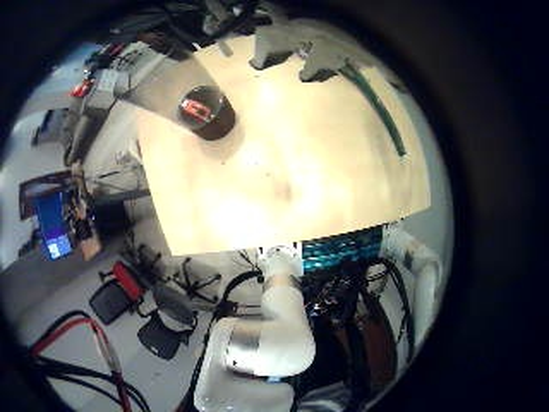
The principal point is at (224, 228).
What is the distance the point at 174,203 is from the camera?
398 millimetres

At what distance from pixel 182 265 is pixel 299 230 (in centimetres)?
133.6

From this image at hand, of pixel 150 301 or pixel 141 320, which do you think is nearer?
pixel 141 320

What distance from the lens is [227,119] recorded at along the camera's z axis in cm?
23.4

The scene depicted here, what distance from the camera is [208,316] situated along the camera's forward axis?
136.7 centimetres

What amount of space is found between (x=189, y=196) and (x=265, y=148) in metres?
0.246

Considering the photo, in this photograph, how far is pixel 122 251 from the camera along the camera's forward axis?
5.898 feet

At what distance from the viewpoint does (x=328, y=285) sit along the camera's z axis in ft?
1.280

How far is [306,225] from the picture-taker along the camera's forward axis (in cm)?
29.3

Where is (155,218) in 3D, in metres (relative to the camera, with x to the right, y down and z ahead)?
(-0.827, -0.116, 1.437)

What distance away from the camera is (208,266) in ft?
4.565

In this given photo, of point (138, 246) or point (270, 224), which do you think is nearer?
point (270, 224)

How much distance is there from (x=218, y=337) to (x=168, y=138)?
511 mm

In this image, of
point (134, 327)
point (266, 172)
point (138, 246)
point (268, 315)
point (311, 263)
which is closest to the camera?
point (268, 315)

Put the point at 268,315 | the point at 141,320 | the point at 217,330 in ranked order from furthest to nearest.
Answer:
the point at 141,320
the point at 268,315
the point at 217,330

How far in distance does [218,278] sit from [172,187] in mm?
1217

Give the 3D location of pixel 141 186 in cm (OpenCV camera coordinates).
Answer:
(-107.0, -55.1, 144.9)

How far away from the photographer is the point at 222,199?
13.55 inches

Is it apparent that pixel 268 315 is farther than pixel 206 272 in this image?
No

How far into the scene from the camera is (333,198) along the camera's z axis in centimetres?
24.8

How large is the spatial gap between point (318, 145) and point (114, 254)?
2573mm

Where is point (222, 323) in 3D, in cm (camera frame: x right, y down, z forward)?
(-0.3, 15.6, 18.0)

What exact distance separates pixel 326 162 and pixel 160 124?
0.505m
